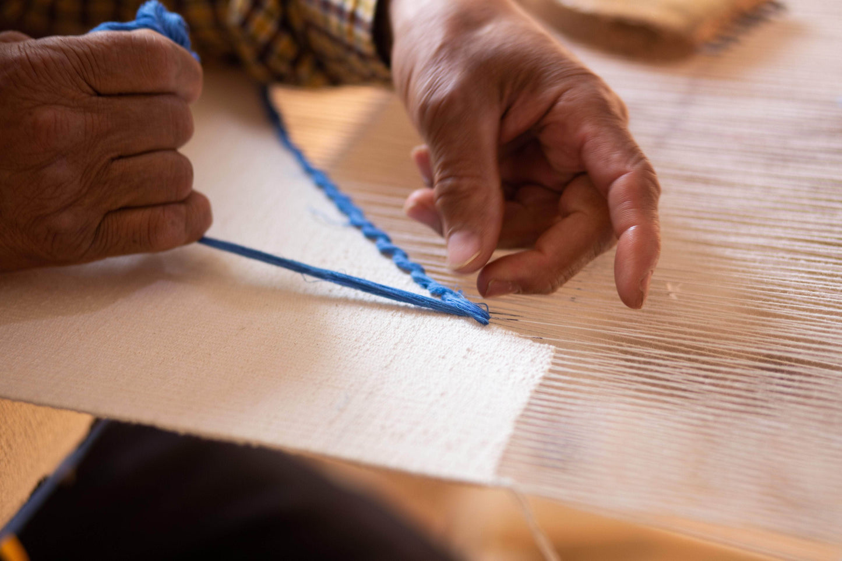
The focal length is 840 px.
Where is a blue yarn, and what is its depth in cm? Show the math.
Location: (353, 281)
Edges: (198, 241), (486, 319)
Size in the image = sqrt((486 - 198)^2 + (319 - 241)^2) = 298 px
Physical size: about 12.0 cm
Depth = focal length * physical size / size in the image = 840 * 12.0 / 298 = 33.8 cm
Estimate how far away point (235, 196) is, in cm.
40.0
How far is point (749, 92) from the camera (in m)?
0.449
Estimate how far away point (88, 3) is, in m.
0.455
